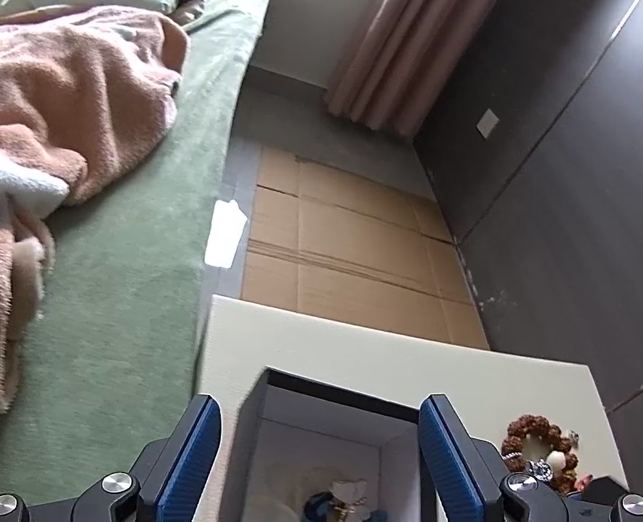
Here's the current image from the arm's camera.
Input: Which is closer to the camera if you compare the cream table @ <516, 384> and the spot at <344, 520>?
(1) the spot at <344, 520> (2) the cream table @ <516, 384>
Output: 1
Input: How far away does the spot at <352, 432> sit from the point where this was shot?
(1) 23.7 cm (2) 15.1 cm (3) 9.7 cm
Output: 1
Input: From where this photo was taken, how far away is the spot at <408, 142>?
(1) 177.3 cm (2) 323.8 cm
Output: 1
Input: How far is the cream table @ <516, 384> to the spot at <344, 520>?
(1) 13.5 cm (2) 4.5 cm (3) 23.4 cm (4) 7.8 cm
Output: 3
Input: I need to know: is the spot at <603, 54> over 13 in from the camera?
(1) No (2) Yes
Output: 2
